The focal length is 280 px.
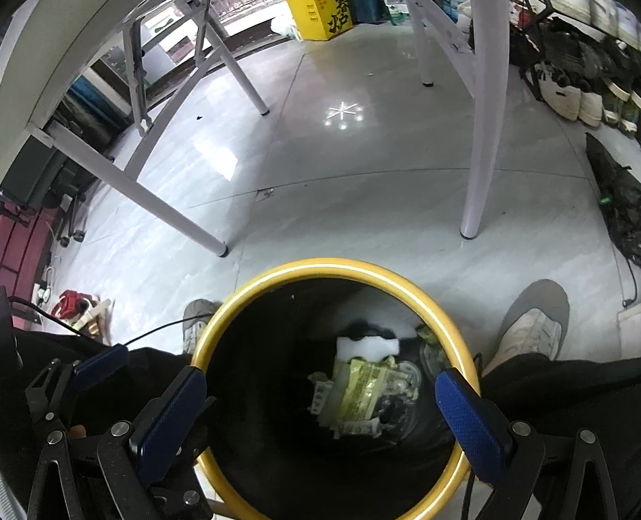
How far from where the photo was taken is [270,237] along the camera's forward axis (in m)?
0.550

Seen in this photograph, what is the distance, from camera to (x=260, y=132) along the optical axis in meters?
0.729

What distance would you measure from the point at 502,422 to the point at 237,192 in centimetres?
67.8

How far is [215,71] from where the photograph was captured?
1.239 meters

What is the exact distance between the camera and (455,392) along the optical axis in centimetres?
8.4

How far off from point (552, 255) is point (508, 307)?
5.31 inches

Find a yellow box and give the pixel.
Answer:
(321, 8)

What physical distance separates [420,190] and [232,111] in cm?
76.0

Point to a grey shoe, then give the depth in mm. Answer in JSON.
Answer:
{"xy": [533, 322], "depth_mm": 266}

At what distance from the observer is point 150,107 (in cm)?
149.6

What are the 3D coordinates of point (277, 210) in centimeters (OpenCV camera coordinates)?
(-9.2, -10.7, 57.5)

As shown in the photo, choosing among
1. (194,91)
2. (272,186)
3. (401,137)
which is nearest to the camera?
(401,137)

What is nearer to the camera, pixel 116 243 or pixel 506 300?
pixel 506 300

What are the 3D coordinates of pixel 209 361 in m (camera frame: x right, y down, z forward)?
(-0.099, 0.088, 0.218)

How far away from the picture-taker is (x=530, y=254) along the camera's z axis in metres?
0.362

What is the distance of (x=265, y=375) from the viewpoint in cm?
31.7

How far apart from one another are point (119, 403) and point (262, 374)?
0.179 meters

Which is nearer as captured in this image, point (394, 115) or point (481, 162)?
point (481, 162)

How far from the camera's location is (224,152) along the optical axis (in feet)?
2.474
